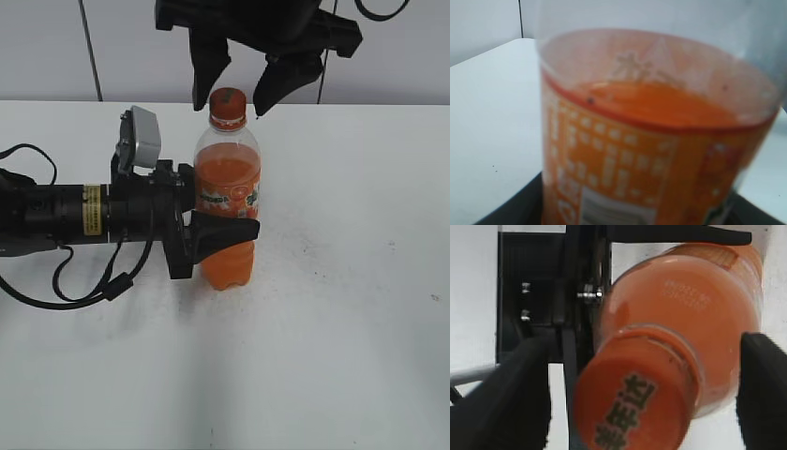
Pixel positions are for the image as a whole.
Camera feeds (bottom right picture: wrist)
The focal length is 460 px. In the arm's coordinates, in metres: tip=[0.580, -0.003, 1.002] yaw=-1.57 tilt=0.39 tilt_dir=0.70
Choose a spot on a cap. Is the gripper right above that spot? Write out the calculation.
Cap: pixel (636, 410)
Going straight down, the gripper lands at: (645, 372)
Offset right in the picture ≈ 0.003 m
Offset up in the picture ≈ -0.002 m
Picture right, in the arm's axes = (cos(yaw), sin(yaw)) = (cos(-1.57), sin(-1.57)) = (0.001, -1.000)
Picture up, in the arm's axes = (-sin(yaw), cos(yaw)) = (1.000, 0.001)
Move = offset right × picture right + offset up × picture up = 0.003 × (0.001, -1.000) + (-0.002) × (1.000, 0.001) = (-0.002, -0.003) m
Target = tip + move = (0.580, -0.003) + (-0.002, -0.003) = (0.578, -0.006) m
Distance to move = √((-0.002)² + (-0.003)²) = 0.004 m
Lined up (within 0.02 m)? 0.004 < 0.02, so yes
